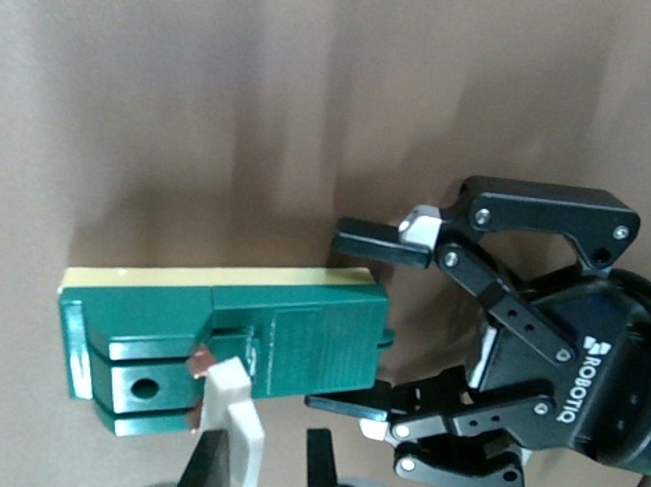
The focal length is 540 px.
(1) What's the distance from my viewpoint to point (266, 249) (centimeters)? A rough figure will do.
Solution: 21 cm
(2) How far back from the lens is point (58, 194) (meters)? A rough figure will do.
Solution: 0.19 m
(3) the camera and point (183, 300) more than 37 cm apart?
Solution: No
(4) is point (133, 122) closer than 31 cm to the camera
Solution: Yes
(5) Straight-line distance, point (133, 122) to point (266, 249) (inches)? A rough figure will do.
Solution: 3 in
